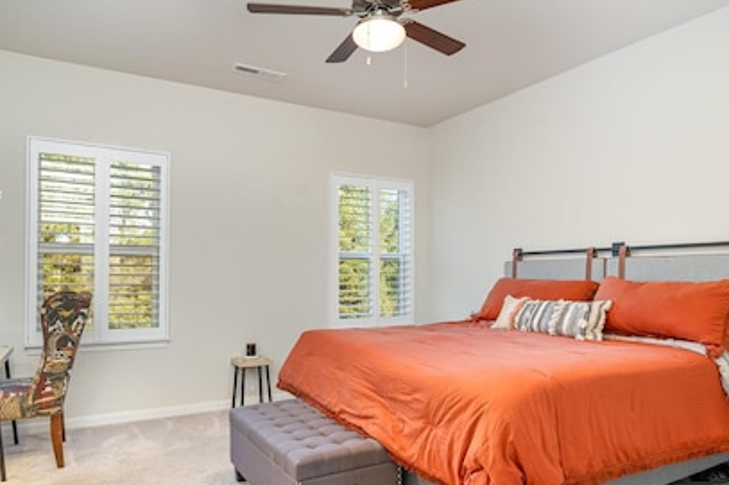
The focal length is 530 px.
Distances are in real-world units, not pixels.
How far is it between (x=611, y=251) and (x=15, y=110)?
469 cm

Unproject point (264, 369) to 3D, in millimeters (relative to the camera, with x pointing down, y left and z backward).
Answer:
(1206, 939, -4935)

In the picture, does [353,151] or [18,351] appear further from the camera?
[353,151]

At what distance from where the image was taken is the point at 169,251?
15.2 ft

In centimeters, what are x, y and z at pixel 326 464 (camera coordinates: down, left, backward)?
(95, 16, -221)

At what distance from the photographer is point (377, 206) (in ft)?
19.0

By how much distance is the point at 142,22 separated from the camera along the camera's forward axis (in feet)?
12.0

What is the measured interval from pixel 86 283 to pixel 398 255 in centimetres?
310

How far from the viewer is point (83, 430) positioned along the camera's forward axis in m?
4.09

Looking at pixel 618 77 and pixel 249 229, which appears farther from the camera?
pixel 249 229

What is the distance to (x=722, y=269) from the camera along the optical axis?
324cm

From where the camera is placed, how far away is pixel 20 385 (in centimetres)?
336

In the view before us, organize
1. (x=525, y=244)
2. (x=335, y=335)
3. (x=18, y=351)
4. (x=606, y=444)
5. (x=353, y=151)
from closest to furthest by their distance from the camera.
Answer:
(x=606, y=444), (x=335, y=335), (x=18, y=351), (x=525, y=244), (x=353, y=151)

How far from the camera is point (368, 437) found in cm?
246

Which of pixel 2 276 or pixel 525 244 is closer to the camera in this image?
pixel 2 276

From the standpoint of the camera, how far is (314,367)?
321 cm

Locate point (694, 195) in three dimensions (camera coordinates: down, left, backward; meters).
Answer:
(-0.31, -2.22, -3.53)

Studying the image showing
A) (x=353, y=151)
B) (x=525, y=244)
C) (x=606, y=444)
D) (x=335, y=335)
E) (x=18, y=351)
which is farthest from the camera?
(x=353, y=151)

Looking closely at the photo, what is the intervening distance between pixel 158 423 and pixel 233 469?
140 cm

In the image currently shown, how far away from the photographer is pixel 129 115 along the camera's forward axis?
15.0ft

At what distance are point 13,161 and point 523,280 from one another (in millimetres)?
4124

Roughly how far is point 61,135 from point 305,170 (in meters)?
2.09

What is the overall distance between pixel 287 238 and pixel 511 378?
11.3 ft
